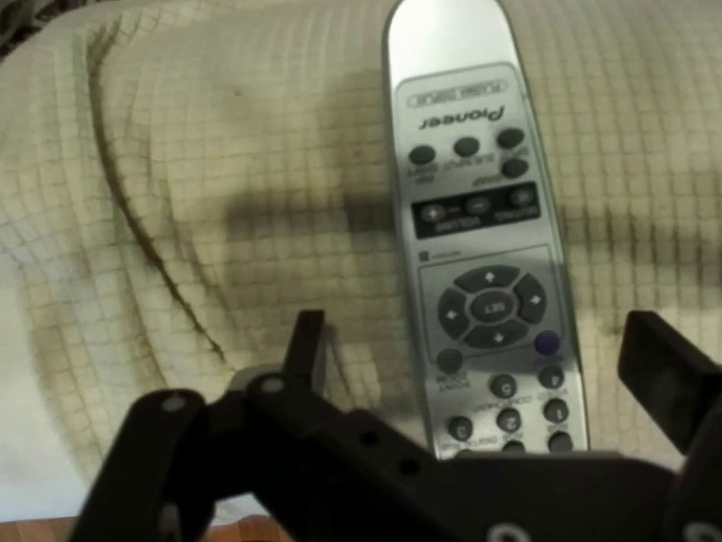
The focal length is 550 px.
> What is the distance between pixel [21, 382] and pixel [195, 376], measured point to point in m? Tell me briefly.
0.058 m
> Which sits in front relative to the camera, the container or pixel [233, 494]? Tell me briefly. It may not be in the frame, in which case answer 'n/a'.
n/a
> How far from pixel [622, 86] is pixel [491, 165] in m? Tell me briefly.
Around 0.065 m, point to point.
